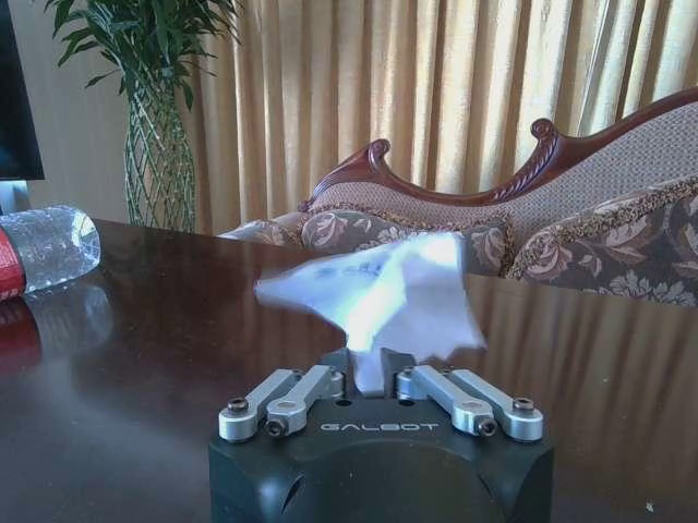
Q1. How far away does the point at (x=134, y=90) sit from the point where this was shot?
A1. Its depth is about 178.1cm.

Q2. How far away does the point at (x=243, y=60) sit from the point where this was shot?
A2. Its depth is about 233.8cm.

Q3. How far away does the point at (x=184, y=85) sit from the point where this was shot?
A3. Its depth is about 191.3cm.

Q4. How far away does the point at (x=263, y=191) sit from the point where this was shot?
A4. Its depth is about 251.9cm.

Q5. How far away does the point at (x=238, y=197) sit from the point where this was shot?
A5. Its depth is about 259.8cm.

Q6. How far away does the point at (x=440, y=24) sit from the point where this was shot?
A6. Its depth is about 189.7cm.

